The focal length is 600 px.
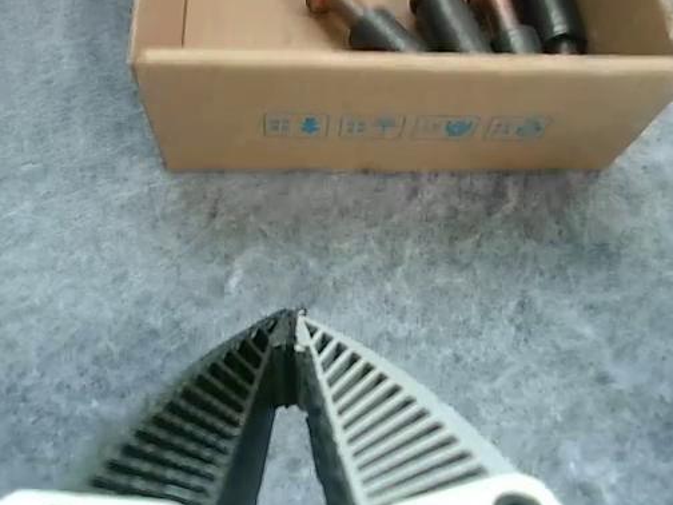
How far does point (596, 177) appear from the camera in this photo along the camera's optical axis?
0.669 feet

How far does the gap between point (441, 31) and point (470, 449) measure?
0.159 metres

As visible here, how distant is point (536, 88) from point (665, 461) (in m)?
0.107

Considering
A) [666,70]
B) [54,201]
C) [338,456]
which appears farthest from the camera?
[54,201]

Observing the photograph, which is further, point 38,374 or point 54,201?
point 54,201

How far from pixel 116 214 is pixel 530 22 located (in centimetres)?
15.9

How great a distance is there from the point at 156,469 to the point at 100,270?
0.346 feet

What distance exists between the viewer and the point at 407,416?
0.097m

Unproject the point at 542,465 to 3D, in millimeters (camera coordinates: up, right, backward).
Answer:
(-56, 55, -163)

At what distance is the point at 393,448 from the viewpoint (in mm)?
91

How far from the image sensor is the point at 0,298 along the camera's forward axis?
0.568 ft

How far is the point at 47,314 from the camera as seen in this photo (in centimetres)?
17.2

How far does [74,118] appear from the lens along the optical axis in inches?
7.95

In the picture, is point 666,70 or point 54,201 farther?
point 54,201

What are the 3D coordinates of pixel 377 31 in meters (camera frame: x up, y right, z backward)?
(0.075, 0.014, -0.203)

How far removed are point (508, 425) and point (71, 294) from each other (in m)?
0.129

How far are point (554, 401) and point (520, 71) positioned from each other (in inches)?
3.58

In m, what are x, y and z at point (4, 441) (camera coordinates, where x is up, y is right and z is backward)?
(-0.049, -0.086, -0.157)

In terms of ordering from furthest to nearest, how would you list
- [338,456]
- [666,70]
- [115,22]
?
[115,22]
[666,70]
[338,456]

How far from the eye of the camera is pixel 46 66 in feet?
0.693

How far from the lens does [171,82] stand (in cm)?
15.7

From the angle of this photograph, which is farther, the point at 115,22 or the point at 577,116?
the point at 115,22

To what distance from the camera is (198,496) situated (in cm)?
8.2
